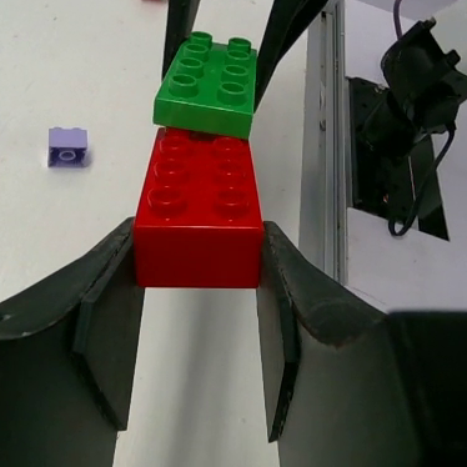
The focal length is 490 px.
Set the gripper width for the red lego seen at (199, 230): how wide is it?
about 31mm
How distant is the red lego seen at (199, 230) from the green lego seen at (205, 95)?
about 58mm
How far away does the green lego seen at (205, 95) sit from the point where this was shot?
about 161mm
